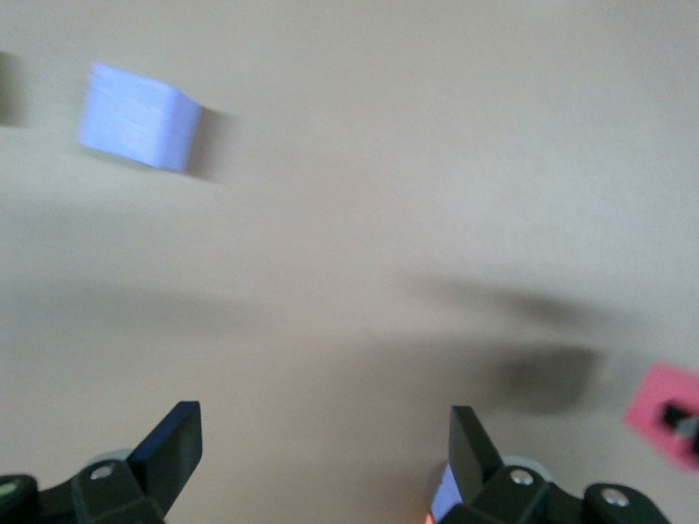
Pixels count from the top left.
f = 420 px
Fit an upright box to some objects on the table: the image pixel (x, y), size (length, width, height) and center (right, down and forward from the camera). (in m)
- blue cube: [145, 120], [0.069, 0.062, 0.061], [-0.167, -0.114, 0.351] m

